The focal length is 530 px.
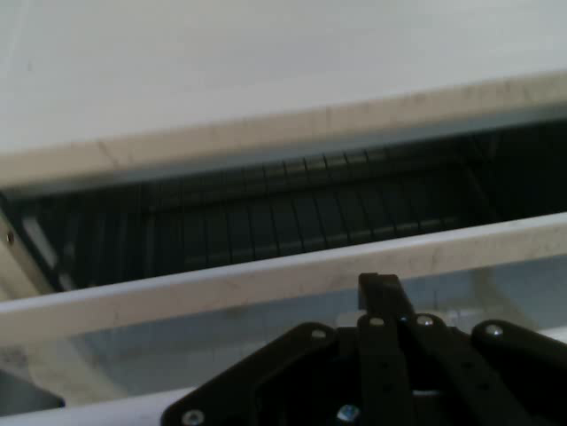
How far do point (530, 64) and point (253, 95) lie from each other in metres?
0.119

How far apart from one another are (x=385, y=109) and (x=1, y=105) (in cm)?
17.2

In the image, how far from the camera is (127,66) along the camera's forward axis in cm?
25.9

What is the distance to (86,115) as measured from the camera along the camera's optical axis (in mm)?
234

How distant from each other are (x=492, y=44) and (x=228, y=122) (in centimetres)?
12.3

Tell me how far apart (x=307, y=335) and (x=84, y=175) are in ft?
0.482

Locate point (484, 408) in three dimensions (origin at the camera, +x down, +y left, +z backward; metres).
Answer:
(0.035, -0.036, -0.097)

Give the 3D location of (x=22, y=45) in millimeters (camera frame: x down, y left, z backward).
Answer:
(-87, 136, -282)

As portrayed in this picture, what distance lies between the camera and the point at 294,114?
231mm

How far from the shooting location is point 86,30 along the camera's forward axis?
0.947 feet

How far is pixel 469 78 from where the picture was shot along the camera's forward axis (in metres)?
0.229

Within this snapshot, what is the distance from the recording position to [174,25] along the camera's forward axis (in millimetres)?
284

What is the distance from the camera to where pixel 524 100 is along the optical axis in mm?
238

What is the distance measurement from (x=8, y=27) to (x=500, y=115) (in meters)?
0.259

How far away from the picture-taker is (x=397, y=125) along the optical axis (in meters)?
0.239

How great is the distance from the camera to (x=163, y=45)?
0.886 feet

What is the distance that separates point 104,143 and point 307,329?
0.444ft

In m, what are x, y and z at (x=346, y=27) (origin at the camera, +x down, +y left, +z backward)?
(-0.090, -0.031, -0.263)
